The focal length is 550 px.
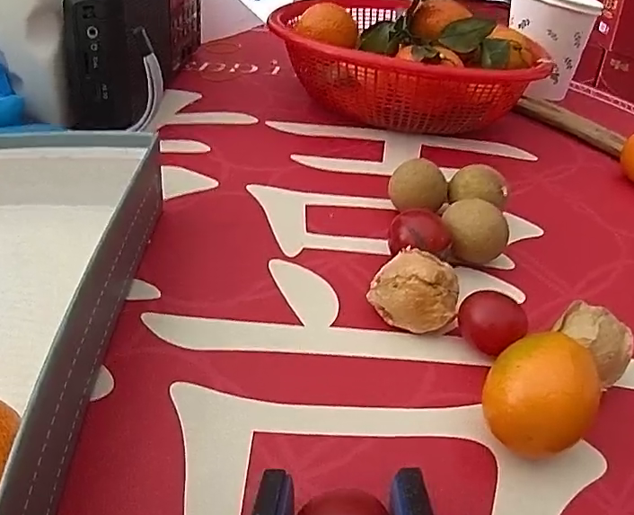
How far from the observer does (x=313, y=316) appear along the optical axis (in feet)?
0.605

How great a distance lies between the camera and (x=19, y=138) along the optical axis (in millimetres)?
209

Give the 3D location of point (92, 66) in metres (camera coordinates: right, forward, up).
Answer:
(-0.113, 0.254, 0.101)

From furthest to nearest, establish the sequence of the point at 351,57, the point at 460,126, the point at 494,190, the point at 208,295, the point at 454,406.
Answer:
the point at 460,126, the point at 351,57, the point at 494,190, the point at 208,295, the point at 454,406

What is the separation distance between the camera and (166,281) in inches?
7.66

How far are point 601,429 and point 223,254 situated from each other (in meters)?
0.148

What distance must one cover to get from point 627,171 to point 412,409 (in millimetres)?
222

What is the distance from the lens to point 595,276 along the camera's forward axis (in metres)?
0.215

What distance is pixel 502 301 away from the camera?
16.9cm

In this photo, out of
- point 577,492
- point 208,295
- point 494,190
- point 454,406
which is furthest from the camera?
point 494,190

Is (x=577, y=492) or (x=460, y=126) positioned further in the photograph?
(x=460, y=126)

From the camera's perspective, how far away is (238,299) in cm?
18.9

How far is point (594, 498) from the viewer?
0.439ft

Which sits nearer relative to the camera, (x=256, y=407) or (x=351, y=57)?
(x=256, y=407)

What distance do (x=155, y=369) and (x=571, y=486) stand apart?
13.1 cm

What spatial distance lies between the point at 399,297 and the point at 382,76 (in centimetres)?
13.5

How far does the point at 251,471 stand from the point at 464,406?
0.067 metres

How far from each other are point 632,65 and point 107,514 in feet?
4.819

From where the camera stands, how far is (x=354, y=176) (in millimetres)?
260

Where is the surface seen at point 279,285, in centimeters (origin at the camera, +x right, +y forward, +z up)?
(-1.3, 19.6, -1.0)

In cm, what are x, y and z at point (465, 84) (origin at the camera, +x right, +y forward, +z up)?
(7.2, 26.1, 8.8)

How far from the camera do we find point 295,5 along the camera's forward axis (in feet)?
1.109

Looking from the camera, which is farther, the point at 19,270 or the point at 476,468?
the point at 19,270
